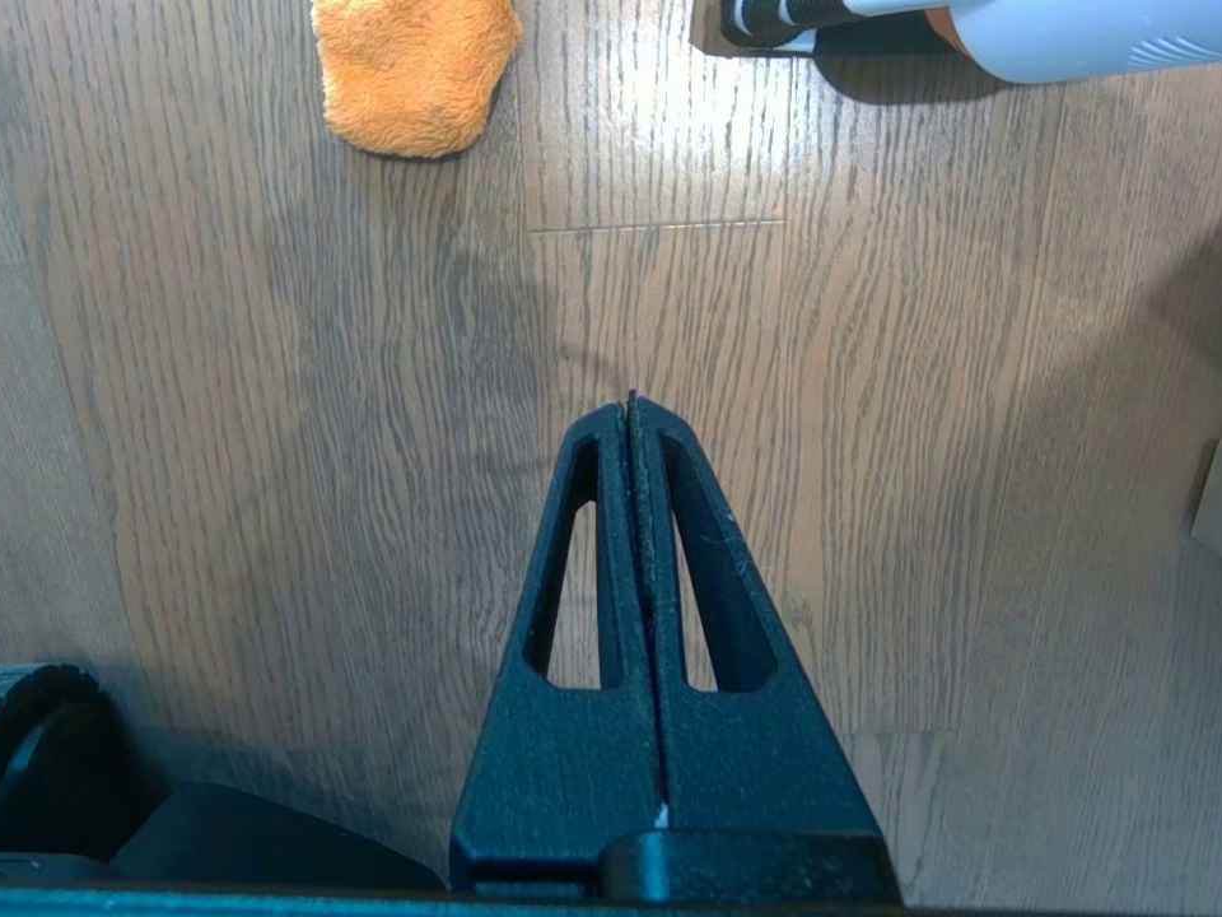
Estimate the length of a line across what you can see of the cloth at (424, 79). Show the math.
Physical size ~ 8.0 cm
Edges: (322, 79), (500, 79)
Size in the image = 500 - 322 = 178 px
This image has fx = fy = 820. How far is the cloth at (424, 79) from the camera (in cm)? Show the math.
Distance = focal length * physical size / size in the image = 820 * 8.0 / 178 = 36.9 cm
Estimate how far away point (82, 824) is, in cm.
45.7
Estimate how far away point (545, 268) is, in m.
0.415
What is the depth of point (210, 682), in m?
0.502
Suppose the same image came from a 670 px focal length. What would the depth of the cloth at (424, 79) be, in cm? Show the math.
Distance = focal length * physical size / size in the image = 670 * 8.0 / 178 = 30.1 cm
